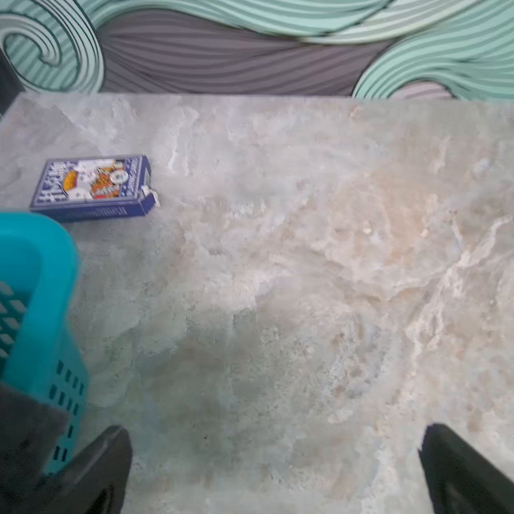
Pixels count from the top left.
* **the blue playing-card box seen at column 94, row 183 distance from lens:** 0.264 metres
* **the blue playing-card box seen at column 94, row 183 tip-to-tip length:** 0.099 metres
